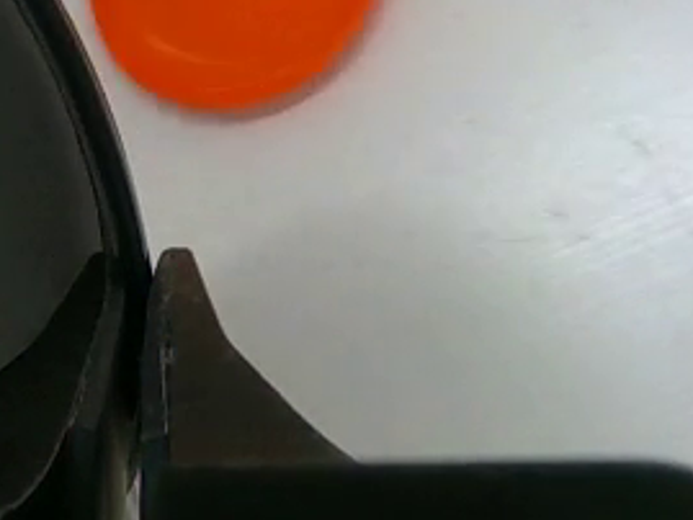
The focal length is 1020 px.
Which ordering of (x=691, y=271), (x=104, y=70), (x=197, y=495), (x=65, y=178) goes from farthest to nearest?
(x=104, y=70)
(x=691, y=271)
(x=65, y=178)
(x=197, y=495)

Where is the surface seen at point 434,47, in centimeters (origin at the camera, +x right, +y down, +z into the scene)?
(3.8, -9.3, 44.7)

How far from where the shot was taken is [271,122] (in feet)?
1.521

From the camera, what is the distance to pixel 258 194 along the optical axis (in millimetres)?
462

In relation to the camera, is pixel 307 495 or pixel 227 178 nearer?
pixel 307 495

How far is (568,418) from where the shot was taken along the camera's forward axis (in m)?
0.420

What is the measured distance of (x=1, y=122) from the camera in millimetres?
152

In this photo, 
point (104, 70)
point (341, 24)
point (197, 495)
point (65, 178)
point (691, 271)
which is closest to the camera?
point (197, 495)

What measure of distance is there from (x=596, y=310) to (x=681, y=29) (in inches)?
4.60

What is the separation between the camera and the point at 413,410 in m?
0.435

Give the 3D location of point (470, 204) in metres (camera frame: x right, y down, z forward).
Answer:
(0.050, -0.024, 0.437)

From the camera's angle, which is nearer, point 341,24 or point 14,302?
point 14,302

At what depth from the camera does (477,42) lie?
0.442m

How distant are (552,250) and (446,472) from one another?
0.400 metres

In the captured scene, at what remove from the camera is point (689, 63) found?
1.377 feet

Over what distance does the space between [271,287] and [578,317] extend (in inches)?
5.03

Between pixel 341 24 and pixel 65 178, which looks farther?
pixel 341 24

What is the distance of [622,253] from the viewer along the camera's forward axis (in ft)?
1.379

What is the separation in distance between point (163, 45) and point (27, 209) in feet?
1.093

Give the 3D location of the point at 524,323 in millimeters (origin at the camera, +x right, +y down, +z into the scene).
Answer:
(69, 24, 427)

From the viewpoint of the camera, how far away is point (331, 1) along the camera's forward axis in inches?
17.88

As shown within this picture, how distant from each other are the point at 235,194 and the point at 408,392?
116mm

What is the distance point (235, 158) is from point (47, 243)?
30.9cm
